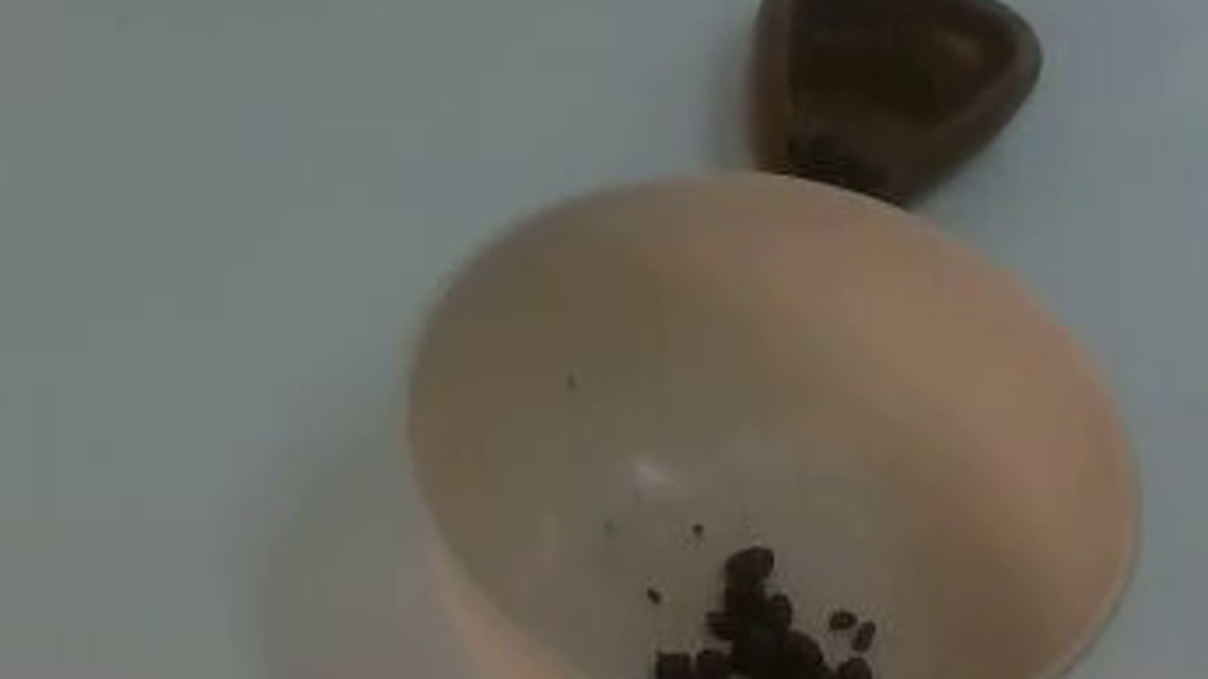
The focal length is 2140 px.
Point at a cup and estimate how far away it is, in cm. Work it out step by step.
Location: (887, 68)
Opposite edges: (752, 45), (1017, 114)
Size in pixels = sqrt((1017 - 752)**2 + (114 - 45)**2) = 274 px
Physical size ~ 7.1 cm
Distance from the camera = focal length * physical size / size in pixels = 2140 * 7.1 / 274 = 55.5 cm
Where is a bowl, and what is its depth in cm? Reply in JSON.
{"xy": [768, 488], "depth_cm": 49.6}
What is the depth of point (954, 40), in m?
0.580
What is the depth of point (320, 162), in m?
0.567
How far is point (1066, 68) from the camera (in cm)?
60.5
